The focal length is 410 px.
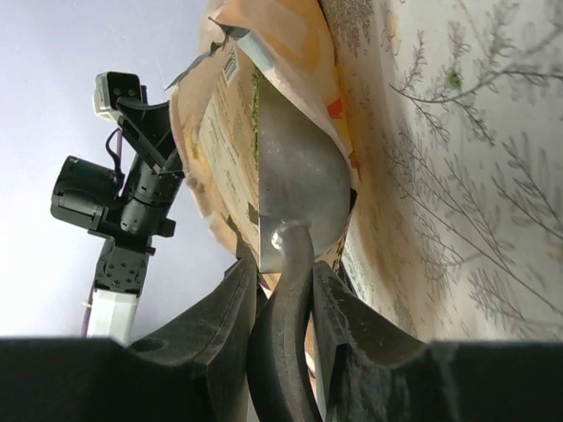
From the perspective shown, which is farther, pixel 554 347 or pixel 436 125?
pixel 436 125

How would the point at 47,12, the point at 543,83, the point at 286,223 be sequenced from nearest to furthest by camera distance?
the point at 543,83 → the point at 286,223 → the point at 47,12

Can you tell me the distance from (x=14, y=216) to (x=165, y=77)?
1.367ft

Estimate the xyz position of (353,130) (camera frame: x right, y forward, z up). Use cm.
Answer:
(4.6, 26.2, 5.1)

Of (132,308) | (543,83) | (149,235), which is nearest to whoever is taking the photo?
(543,83)

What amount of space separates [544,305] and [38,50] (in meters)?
0.83

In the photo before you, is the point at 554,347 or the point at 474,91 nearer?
the point at 554,347

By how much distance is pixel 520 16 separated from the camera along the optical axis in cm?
8.2

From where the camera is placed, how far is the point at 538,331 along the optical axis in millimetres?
103

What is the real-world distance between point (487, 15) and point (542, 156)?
3.5 cm

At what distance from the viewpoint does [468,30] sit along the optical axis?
0.337 feet

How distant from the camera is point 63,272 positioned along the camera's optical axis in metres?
0.88

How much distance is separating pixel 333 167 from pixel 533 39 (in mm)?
91

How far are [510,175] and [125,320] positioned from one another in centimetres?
52.8

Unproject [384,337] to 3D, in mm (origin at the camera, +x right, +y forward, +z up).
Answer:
(19, 77, -24)

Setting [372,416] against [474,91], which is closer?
[372,416]

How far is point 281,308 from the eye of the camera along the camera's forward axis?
0.12 m

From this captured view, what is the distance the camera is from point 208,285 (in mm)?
914

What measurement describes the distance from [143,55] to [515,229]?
0.74m

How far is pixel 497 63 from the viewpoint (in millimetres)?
94

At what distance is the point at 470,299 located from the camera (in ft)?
0.47

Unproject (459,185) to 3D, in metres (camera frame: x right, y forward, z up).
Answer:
(0.056, 0.129, 0.008)

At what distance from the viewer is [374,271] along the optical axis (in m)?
0.31
